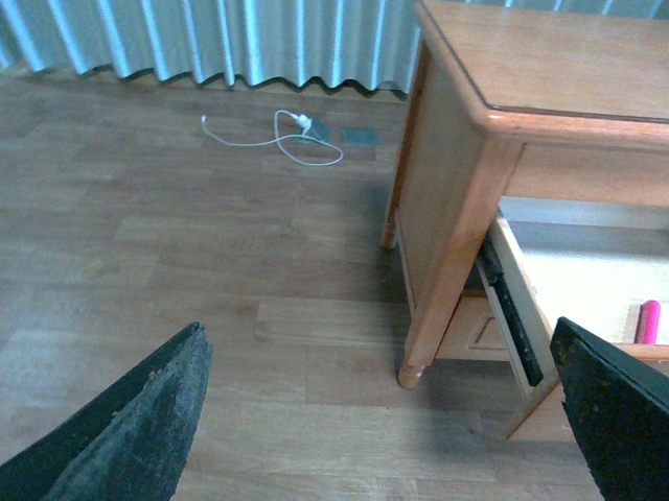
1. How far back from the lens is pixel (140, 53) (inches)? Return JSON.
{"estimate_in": 58.5}
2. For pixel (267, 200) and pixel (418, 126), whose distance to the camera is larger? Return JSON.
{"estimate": "pixel (267, 200)"}
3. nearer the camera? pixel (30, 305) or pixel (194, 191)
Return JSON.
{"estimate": "pixel (30, 305)"}
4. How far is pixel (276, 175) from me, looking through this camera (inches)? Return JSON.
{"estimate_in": 45.6}
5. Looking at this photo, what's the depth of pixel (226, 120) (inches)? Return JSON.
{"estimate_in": 53.8}
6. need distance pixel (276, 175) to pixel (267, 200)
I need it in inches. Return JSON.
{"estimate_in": 4.6}
